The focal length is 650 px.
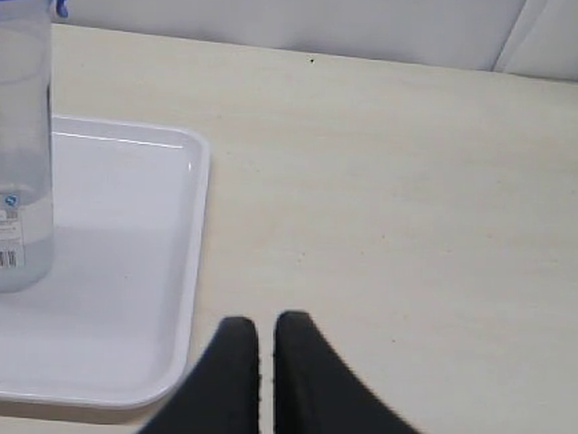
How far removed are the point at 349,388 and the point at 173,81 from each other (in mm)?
543

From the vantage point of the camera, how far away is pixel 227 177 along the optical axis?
19.15 inches

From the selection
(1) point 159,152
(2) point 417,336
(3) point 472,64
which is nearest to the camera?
(2) point 417,336

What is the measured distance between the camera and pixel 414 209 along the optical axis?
1.617ft

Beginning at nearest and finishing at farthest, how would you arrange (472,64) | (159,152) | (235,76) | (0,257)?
(0,257), (159,152), (235,76), (472,64)

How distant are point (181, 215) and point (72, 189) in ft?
0.256

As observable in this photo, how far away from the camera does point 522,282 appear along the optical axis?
0.445m

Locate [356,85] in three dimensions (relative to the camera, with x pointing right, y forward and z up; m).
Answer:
(0.066, 0.655, 0.130)

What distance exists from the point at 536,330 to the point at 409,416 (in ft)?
0.381

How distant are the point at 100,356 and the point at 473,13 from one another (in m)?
0.537

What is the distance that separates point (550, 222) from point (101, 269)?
332mm

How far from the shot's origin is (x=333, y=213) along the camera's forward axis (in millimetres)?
472

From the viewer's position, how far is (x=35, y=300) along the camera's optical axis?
1.167ft

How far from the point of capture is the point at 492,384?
36.9 centimetres

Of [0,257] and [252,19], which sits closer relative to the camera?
[0,257]

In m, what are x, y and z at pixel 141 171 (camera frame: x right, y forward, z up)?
(-0.108, 0.473, 0.034)

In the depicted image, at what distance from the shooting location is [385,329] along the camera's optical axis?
38.7 centimetres

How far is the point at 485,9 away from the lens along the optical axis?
69.0cm

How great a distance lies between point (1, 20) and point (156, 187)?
21.2 cm

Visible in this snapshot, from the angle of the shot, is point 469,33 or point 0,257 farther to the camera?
point 469,33

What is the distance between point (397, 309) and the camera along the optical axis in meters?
0.402

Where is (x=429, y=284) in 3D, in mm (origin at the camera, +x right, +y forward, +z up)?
(89, 427, -43)
